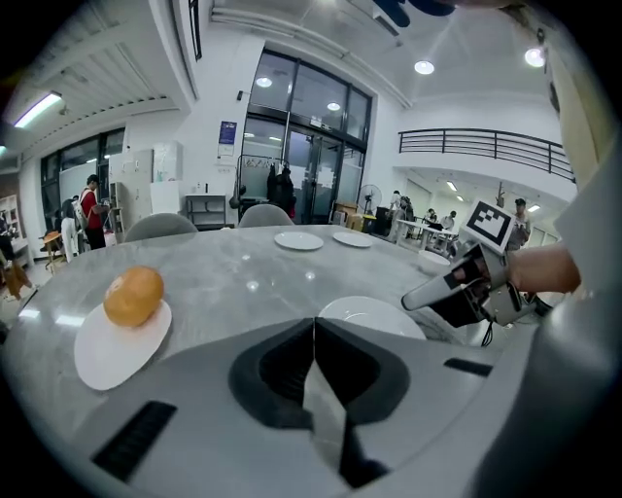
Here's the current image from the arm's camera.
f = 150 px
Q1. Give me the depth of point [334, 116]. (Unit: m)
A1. 3.22 m

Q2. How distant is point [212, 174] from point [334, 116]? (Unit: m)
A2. 3.50 m

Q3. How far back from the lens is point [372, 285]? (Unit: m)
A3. 0.29 m

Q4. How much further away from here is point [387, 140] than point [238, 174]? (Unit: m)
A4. 1.39 m

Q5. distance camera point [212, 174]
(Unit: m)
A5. 2.24 m

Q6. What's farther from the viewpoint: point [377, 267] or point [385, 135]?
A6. Point [385, 135]

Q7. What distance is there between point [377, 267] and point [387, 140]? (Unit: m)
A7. 5.54 m

